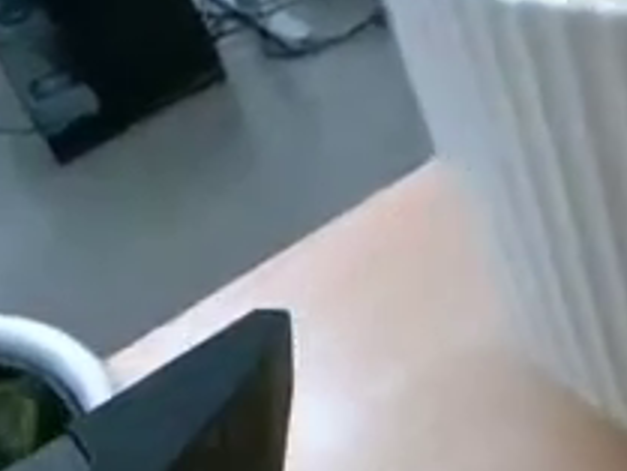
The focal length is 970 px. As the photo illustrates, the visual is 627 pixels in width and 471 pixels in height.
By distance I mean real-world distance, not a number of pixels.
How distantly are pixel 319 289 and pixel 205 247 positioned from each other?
1.732 m

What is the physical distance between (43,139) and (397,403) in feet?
8.042

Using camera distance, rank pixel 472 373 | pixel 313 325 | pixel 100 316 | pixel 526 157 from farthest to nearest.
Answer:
pixel 100 316
pixel 313 325
pixel 472 373
pixel 526 157

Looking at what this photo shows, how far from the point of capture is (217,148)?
7.298 ft

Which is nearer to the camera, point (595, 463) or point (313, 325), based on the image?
point (595, 463)

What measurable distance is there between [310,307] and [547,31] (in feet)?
0.443

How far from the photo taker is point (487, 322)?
0.199 m

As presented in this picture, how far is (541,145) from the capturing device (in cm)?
10.5

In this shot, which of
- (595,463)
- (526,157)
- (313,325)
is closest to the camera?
(526,157)

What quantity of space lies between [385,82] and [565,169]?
212.7 centimetres

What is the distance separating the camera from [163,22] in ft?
7.693

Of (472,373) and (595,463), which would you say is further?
(472,373)

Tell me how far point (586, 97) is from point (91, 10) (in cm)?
228.3

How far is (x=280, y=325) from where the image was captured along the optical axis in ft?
0.340

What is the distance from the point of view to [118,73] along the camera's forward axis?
7.705 ft

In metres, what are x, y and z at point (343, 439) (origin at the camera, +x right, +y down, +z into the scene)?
(0.006, 0.039, 0.189)

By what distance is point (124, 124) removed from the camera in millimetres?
2416

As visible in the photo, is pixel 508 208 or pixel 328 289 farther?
pixel 328 289

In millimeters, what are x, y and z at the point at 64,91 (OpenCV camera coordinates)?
(-593, -348, 2381)

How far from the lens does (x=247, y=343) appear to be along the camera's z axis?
0.315ft

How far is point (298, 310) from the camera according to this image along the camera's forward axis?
0.222m

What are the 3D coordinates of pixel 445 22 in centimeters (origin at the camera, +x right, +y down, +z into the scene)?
(1.5, -2.4, 10.7)

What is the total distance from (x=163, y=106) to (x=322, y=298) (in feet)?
7.450
